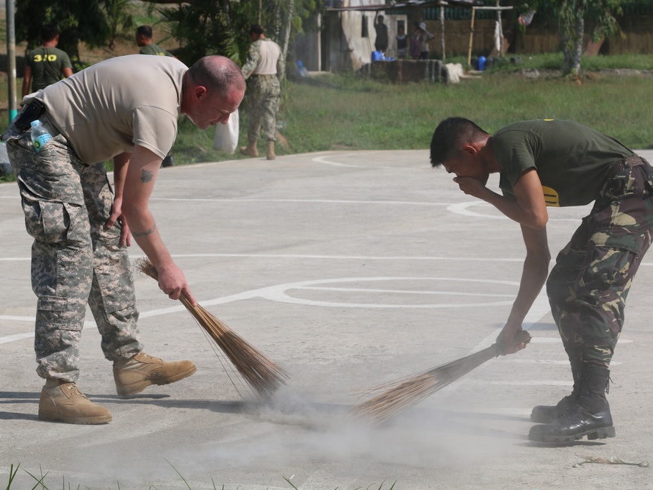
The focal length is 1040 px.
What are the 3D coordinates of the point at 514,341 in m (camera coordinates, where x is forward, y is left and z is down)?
(4.50, -0.81, 0.42)

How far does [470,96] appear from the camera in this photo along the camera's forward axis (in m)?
27.3

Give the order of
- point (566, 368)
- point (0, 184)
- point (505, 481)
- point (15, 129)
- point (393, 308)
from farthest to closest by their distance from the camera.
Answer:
point (0, 184)
point (393, 308)
point (566, 368)
point (15, 129)
point (505, 481)

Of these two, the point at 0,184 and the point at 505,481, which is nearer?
the point at 505,481

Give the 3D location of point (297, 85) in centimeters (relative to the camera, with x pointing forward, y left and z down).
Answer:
(3143, 89, -480)

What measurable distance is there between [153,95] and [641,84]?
26.1 metres

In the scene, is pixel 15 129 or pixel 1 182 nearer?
pixel 15 129

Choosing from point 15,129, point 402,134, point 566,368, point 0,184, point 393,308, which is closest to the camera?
point 15,129

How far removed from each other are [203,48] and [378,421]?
15777 mm

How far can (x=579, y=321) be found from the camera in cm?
421

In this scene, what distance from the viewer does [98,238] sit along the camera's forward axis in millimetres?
4853

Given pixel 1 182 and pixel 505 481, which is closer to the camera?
pixel 505 481

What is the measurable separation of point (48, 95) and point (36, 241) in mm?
633

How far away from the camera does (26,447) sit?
13.9 ft

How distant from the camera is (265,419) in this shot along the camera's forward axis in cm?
465

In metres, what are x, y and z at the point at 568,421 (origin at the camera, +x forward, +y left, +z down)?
(4.13, -0.96, 0.70)

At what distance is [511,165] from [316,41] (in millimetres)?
34433

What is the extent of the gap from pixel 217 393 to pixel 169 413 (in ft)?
1.14

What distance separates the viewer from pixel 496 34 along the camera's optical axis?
38.9 meters

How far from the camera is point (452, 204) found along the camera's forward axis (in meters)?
11.8

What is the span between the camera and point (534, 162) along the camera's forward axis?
13.8 feet

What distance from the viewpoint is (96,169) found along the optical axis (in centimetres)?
483

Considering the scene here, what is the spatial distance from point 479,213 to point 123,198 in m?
6.98
